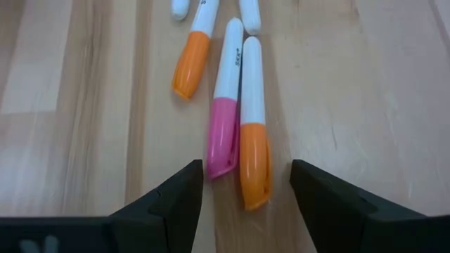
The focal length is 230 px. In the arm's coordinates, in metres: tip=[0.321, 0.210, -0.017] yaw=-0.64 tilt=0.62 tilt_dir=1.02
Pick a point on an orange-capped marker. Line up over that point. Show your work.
Orange-capped marker: at (188, 74)
Where the gripper would land: (248, 166)
Error right in the picture ≈ -0.029 m
Error up in the picture ≈ 0.044 m
Picture right, in the arm's axes = (cos(yaw), sin(yaw)) = (cos(-0.64), sin(-0.64)) = (0.802, -0.597)
Picture up, in the arm's axes = (-sin(yaw), cos(yaw)) = (0.597, 0.802)
Move = error right * picture right + error up * picture up = -0.029 * (0.802, -0.597) + 0.044 * (0.597, 0.802) = (0.003, 0.053) m
New position = tip + move = (0.321, 0.210) + (0.003, 0.053) = (0.324, 0.263) m
Length of the move = sqrt(0.003^2 + 0.053^2) = 0.053 m
Lined up already (within 0.02 m)? 0.053 >= 0.02, so no
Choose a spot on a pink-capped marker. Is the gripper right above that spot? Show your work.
Pink-capped marker: at (222, 158)
Where the gripper would land: (248, 166)
Error right in the picture ≈ -0.012 m
Error up in the picture ≈ 0.002 m
Picture right, in the arm's axes = (cos(yaw), sin(yaw)) = (cos(-0.64), sin(-0.64)) = (0.802, -0.597)
Picture up, in the arm's axes = (-sin(yaw), cos(yaw)) = (0.597, 0.802)
Move = error right * picture right + error up * picture up = -0.012 * (0.802, -0.597) + 0.002 * (0.597, 0.802) = (-0.008, 0.009) m
New position = tip + move = (0.321, 0.210) + (-0.008, 0.009) = (0.313, 0.219) m
Length of the move = sqrt((-0.008)^2 + 0.009^2) = 0.012 m
Lined up (within 0.02 m)? 0.012 < 0.02, so yes
